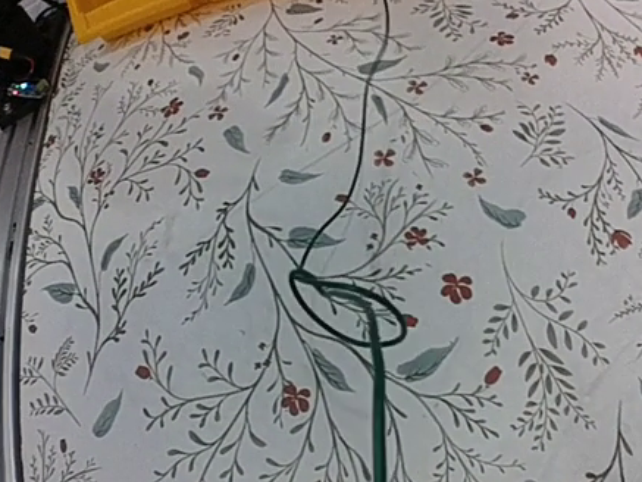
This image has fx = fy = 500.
further back: pixel column 341, row 429 or pixel column 635, row 131: pixel column 635, row 131
farther one between pixel column 250, row 168 and pixel column 106, row 41: pixel column 106, row 41
pixel column 250, row 168–pixel column 557, row 34 distance: 23.7 cm
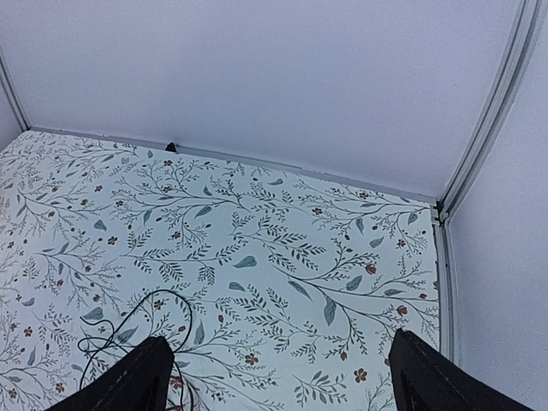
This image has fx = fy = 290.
further back: pixel column 45, row 299 or pixel column 431, row 217: pixel column 431, row 217
farther one between pixel column 155, row 64 and pixel column 493, row 206: pixel column 155, row 64
pixel column 484, row 213–pixel column 238, row 312 distance: 38.4 cm
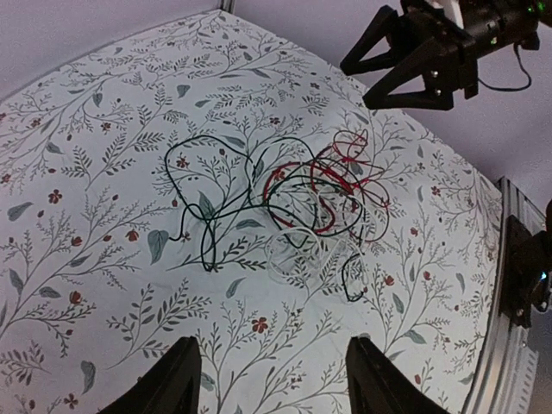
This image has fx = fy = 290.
further back: pixel column 352, row 88 or pixel column 347, row 280: pixel column 352, row 88
farther one between pixel column 180, row 373 and pixel column 80, row 254: pixel column 80, row 254
pixel column 80, row 254–pixel column 352, row 88 distance: 46.8 cm
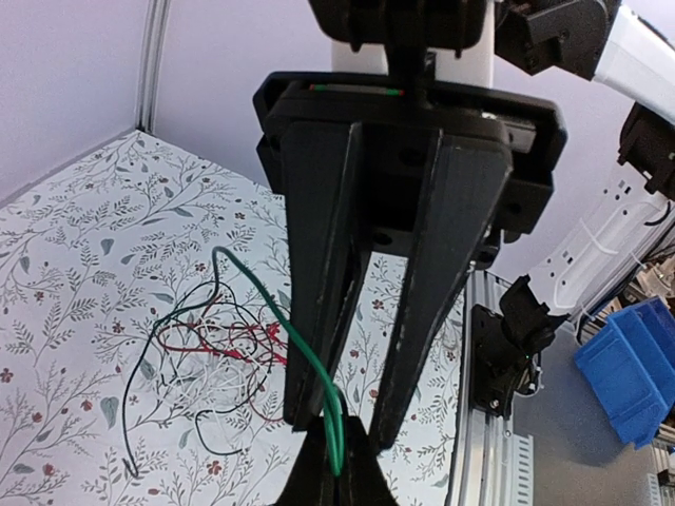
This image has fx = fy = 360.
further back: pixel column 467, row 103 or pixel column 496, row 410: pixel column 496, row 410
farther one between pixel column 532, row 299 and pixel column 399, row 467: pixel column 532, row 299
pixel column 480, row 170–pixel column 399, row 467 distance: 35.9 cm
